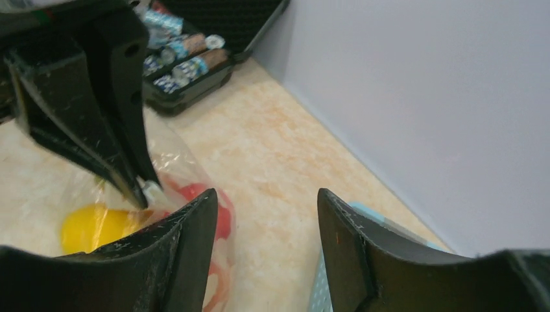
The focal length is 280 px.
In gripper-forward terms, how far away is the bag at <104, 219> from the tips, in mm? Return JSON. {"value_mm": 38}
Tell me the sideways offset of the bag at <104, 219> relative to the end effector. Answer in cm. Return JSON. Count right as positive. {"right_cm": -14.8}
